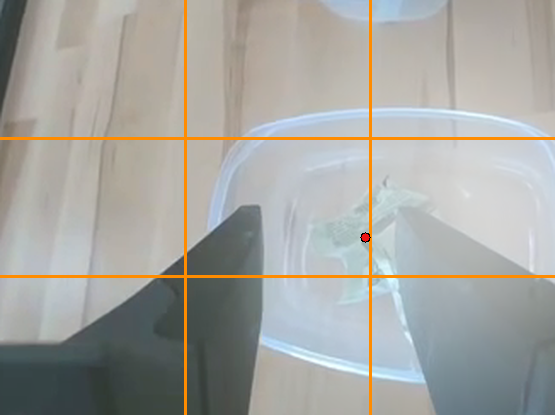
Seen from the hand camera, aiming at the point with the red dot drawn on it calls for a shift down.
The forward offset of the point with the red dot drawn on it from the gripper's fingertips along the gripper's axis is 11.1 centimeters.
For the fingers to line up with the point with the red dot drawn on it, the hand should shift 2.6 centimeters right.
